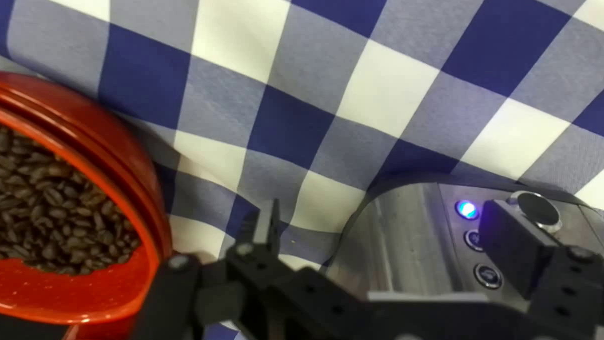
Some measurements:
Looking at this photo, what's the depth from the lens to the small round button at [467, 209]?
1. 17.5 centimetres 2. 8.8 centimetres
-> 1.
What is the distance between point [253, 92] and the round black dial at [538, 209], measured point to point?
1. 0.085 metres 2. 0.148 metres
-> 2.
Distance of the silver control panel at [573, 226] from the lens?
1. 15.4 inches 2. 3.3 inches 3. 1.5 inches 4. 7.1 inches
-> 4.
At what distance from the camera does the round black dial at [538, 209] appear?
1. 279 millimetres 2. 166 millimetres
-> 2.
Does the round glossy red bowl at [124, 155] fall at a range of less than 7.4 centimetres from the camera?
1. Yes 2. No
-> 2.
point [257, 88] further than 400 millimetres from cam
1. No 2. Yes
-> 1.
